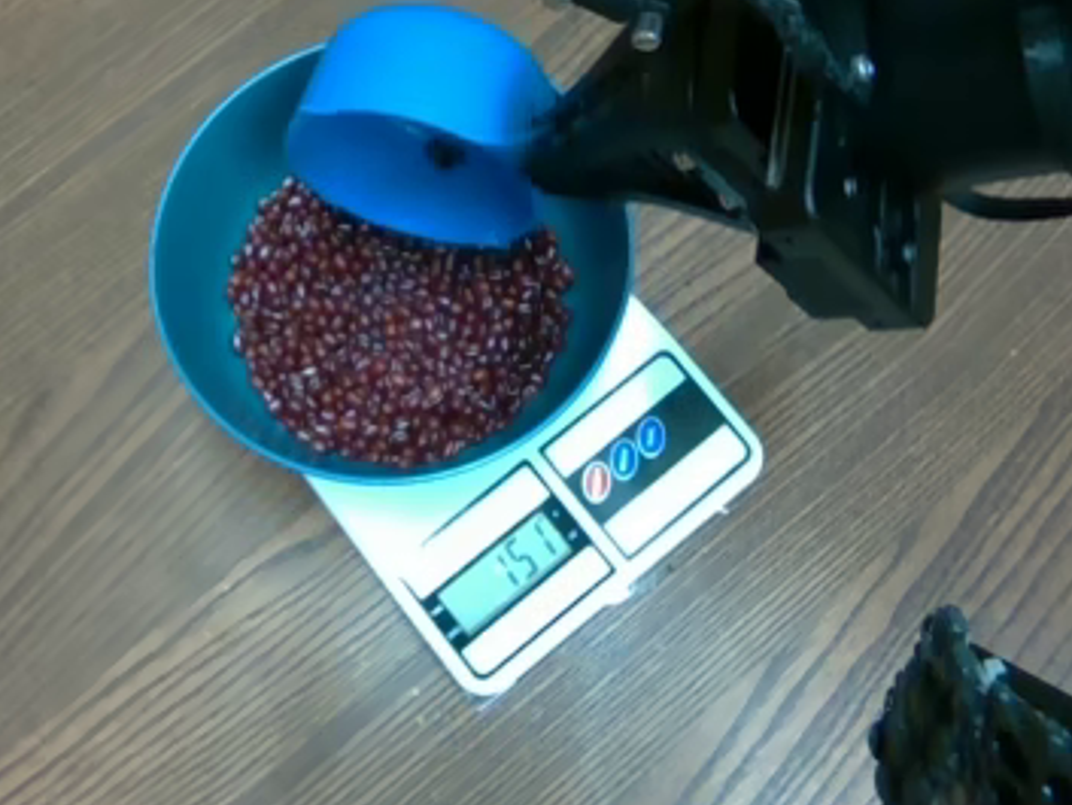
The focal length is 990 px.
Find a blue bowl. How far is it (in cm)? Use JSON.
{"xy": [229, 171], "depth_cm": 37.5}
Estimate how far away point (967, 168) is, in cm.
19.5
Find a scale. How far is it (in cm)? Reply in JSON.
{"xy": [511, 545], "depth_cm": 38.8}
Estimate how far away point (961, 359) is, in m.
0.417
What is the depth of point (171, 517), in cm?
41.8
